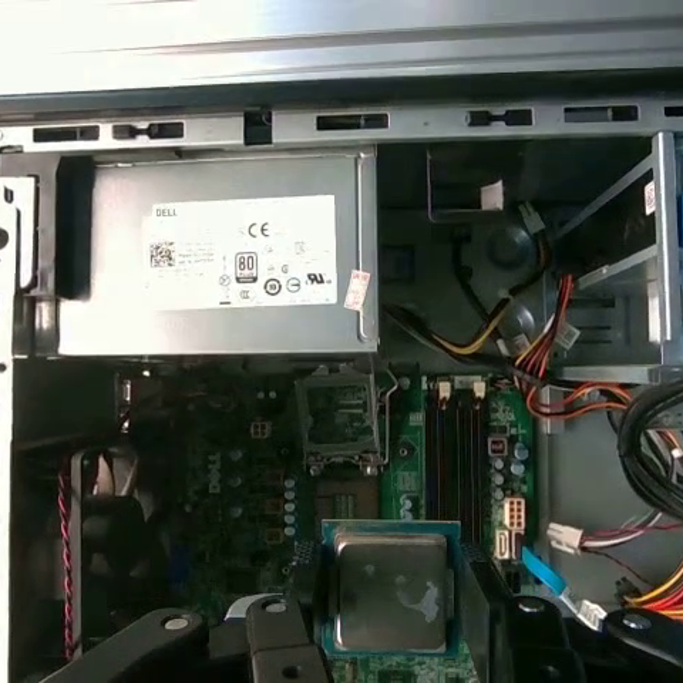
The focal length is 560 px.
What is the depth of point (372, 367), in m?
0.351
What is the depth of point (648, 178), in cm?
22.8
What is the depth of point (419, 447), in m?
0.356
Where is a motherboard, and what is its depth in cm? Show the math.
Position in the image: (292, 454)
Edge pixels: (183, 504), (536, 473)
Size in the image = sqrt((536 - 183)^2 + (504 - 473)^2) = 354 px
Real size ≈ 22.5 cm
Distance = focal length * real size / size in the image = 560 * 22.5 / 354 = 35.6 cm
